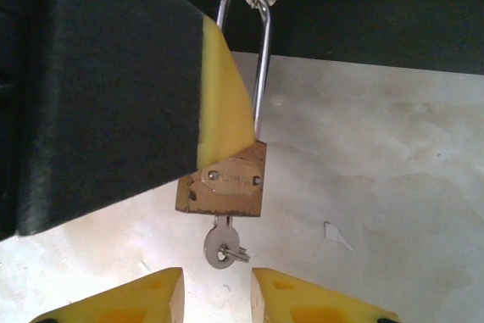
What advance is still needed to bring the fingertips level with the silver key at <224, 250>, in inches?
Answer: 0.7 in
